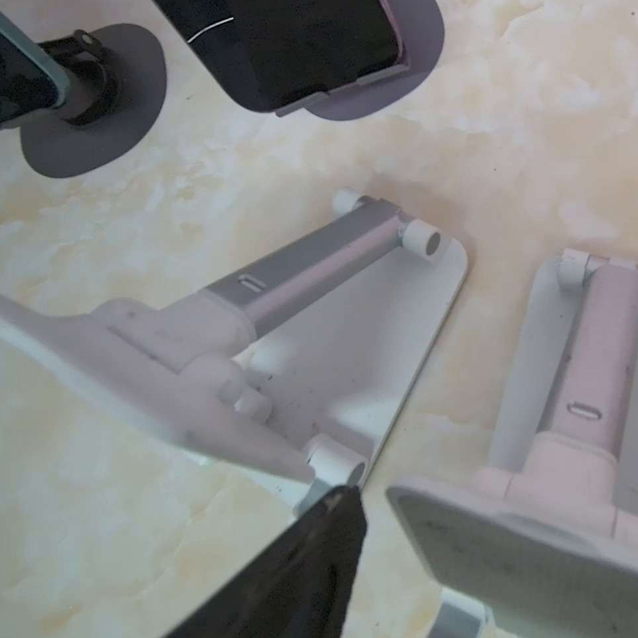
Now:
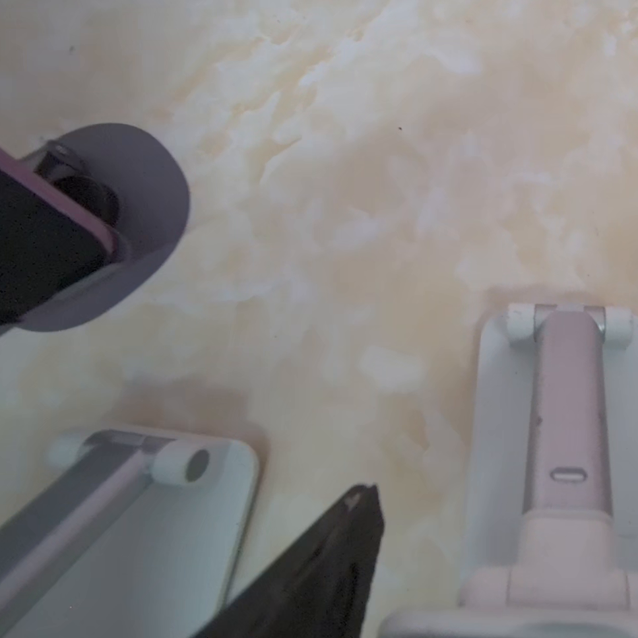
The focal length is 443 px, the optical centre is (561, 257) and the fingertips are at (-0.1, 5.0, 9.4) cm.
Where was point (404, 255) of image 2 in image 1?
[615, 129]
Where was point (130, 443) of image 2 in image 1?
[390, 209]
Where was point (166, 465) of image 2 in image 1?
[413, 235]
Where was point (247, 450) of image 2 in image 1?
[462, 250]
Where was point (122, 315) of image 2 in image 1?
[380, 120]
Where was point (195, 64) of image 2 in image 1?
out of view
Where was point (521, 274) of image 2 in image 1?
out of view
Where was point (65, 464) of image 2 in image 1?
[343, 211]
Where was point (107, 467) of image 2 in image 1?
[371, 223]
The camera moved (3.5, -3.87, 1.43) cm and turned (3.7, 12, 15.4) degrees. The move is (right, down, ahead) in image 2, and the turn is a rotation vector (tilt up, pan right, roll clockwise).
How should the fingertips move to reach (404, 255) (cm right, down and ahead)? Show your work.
Same point in image 1: (615, 129)
Lens distortion: small, but non-square pixels can throw off triangulation
Depth ~ 18.4 cm
Right of the camera = (x - centre x) * depth / focal length = (404 - 561) * 18.4 / 443 = -6.5 cm
Down from the camera = (y - centre y) * depth / focal length = (255 - 257) * 18.4 / 443 = -0.1 cm
Offset = (right, down, depth) - fingertips = (-6.5, -0.1, 18.4) - (-0.1, 5.0, 9.4) = (-6.4, -5.1, 9.0) cm
Would the fingertips close on that exact spot? no
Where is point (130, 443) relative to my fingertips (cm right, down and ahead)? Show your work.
Same point in image 1: (390, 209)
Lens distortion: small, but non-square pixels can throw off triangulation
Depth ~ 13.8 cm
Right of the camera ~ -13.5 cm
Down from the camera ~ 5.4 cm
Offset = (right, down, depth) - fingertips = (-13.5, 5.4, 13.8) - (-0.1, 5.0, 9.4) = (-13.4, 0.4, 4.4) cm
Would the fingertips close on that exact spot? no
